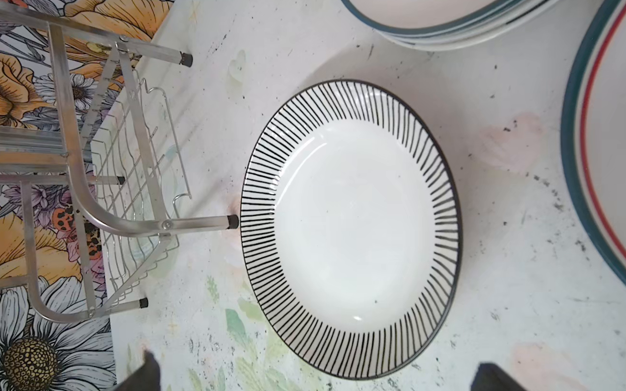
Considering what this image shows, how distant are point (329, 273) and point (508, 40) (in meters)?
0.202

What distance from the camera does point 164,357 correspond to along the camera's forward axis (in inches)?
20.57

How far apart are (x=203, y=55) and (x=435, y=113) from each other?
329 millimetres

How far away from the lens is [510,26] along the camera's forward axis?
17.4cm

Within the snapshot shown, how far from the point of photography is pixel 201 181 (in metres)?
0.436

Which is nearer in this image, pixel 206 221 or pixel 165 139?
pixel 206 221

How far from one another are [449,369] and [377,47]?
227mm

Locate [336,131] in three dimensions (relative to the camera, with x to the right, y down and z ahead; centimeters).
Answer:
(1.9, -4.8, 26.3)

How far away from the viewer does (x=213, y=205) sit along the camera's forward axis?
41.6cm

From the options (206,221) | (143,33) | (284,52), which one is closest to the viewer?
(284,52)

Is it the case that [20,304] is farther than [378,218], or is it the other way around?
[20,304]

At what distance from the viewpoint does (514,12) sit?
16.7 centimetres

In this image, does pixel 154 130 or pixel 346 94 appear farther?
pixel 154 130

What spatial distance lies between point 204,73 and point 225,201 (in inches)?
6.44

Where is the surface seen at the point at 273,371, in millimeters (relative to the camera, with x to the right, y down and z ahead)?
(-43, 175, 342)

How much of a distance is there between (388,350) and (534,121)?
161mm

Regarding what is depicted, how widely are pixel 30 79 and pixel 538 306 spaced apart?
32.25 inches

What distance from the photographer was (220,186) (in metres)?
0.405

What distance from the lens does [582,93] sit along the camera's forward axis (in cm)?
14.9

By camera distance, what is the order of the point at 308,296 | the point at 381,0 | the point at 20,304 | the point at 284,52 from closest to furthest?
the point at 381,0 < the point at 308,296 < the point at 284,52 < the point at 20,304

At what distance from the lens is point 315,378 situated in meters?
0.302

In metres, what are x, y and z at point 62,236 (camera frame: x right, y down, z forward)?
(-0.581, 0.088, 0.753)

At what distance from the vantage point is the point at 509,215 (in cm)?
19.3
